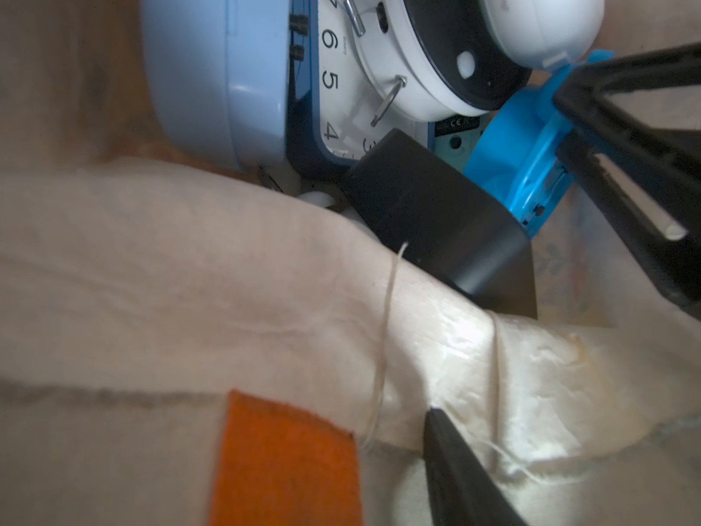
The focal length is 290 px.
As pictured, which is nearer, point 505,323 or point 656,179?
point 656,179

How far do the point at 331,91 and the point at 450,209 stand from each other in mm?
112

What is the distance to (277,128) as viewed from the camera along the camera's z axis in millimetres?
102

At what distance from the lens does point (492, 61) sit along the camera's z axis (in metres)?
0.160

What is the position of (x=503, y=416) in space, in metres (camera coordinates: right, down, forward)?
(0.049, 0.046, 0.093)

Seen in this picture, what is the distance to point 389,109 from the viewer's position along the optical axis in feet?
0.655

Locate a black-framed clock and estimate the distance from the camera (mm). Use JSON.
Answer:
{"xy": [337, 91], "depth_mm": 181}

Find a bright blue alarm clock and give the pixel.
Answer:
[515,136]

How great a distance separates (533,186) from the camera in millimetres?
149

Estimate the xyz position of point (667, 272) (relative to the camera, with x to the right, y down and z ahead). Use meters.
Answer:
(0.118, 0.003, 0.105)

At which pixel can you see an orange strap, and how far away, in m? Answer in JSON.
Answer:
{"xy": [282, 455], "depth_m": 0.070}

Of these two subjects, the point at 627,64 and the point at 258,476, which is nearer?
the point at 258,476

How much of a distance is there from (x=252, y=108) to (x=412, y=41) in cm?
8.8

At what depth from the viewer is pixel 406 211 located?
4.99 inches

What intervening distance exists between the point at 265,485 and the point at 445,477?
0.042 metres

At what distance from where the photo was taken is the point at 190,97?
0.295 ft

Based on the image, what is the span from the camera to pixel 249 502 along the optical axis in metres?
0.061

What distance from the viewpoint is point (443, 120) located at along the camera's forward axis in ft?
0.686

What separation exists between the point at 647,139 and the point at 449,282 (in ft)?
0.234

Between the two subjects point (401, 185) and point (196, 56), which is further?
point (401, 185)
